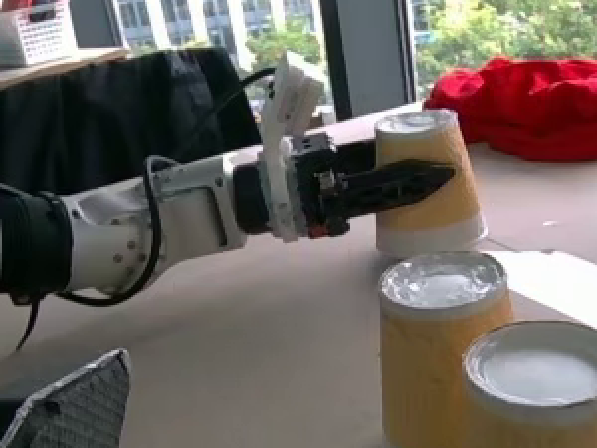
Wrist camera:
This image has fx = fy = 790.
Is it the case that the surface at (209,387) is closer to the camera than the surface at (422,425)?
No
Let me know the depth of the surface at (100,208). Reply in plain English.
Estimated at 486 millimetres.
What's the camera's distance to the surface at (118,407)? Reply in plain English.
Estimated at 98 millimetres.
